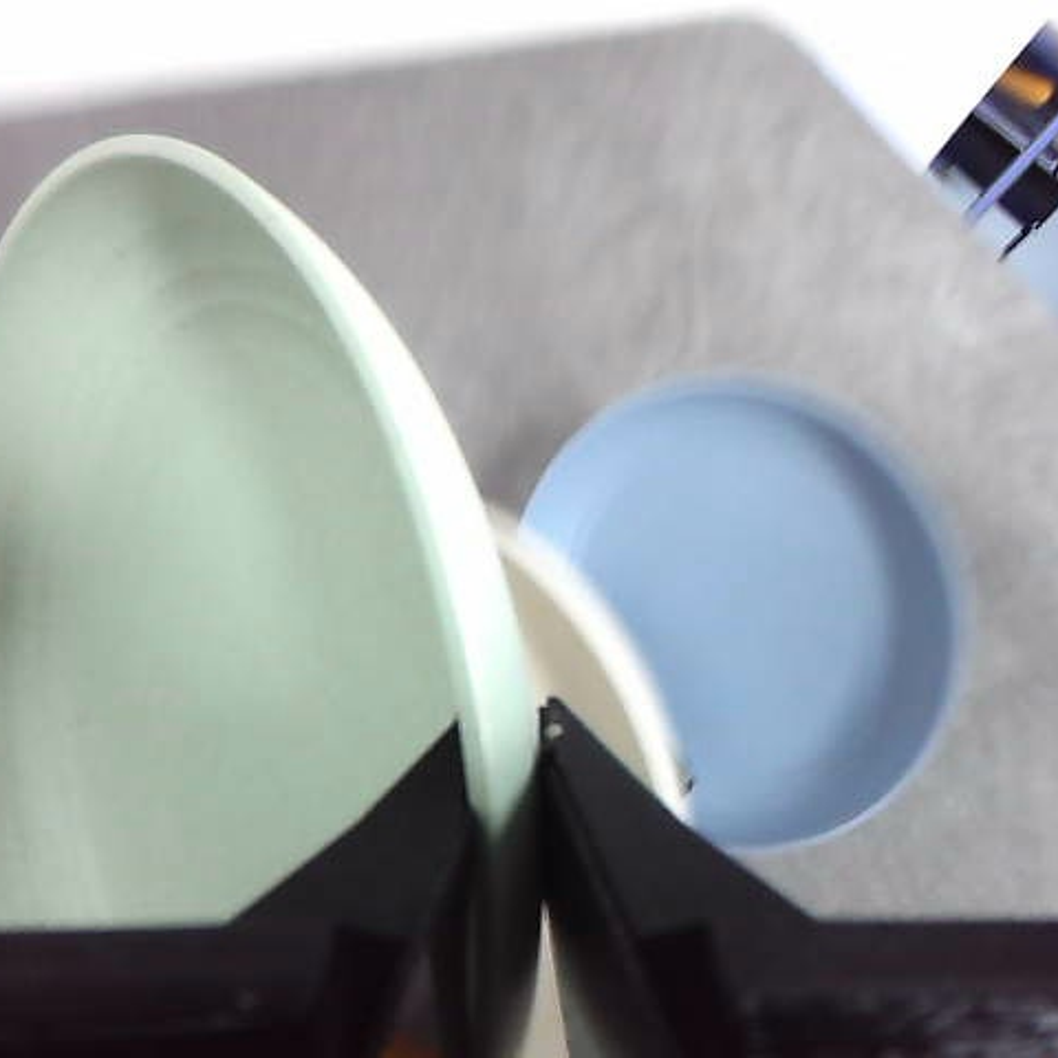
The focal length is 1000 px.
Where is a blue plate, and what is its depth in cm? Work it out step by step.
Position in the image: (768, 552)
Edge pixels: (657, 387), (887, 797)
Size in pixels = √((887 - 657)² + (797 - 387)²) = 470 px
True size ≈ 18.8 cm
Depth = focal length · true size / size in pixels = 1000 · 18.8 / 470 = 40.0 cm
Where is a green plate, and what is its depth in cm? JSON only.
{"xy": [219, 600], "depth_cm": 18.0}
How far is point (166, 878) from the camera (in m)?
0.194
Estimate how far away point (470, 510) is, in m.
0.112
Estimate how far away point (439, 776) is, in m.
0.105
